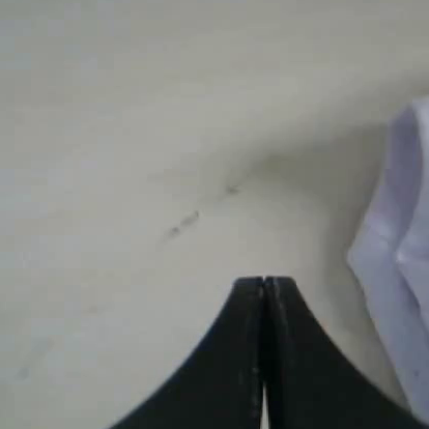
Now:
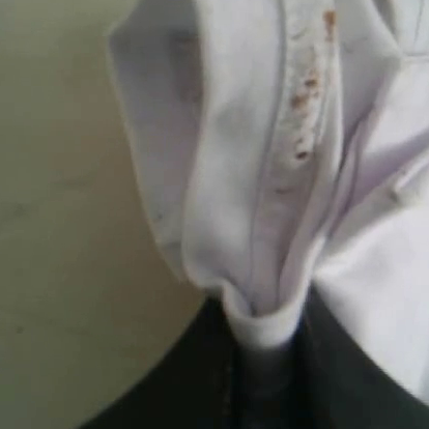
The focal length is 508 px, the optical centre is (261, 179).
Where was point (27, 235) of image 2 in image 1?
[65, 367]
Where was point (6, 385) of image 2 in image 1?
out of view
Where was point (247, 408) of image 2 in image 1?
moved
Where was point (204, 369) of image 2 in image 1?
on the gripper
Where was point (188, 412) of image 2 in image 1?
on the gripper
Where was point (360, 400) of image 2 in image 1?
on the gripper
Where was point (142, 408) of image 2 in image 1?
on the gripper
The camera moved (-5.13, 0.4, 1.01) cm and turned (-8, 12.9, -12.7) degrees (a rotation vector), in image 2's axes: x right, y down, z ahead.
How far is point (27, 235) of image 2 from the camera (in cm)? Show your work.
Same point in image 1: (65, 367)
Lens distortion: small
Corrected for the turn = (65, 367) rotated by (8, -12.9, 12.7) degrees = (-104, 245)
Disparity in x = -104 - 27 = -131 px
Pixels from centre = -104 - 261 = -365 px
Depth = (focal length * move right - pixels from centre * move ahead) / disparity = (508 * (-5.13) - (-365) * 1.01) / (-131) = (-2606.04 - (-368.65)) / (-131) = -2237.39 / (-131) = 17.1 cm
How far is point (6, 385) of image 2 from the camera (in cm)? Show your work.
Same point in image 1: out of view, so can't triangulate
Depth ≈ 16.4 cm
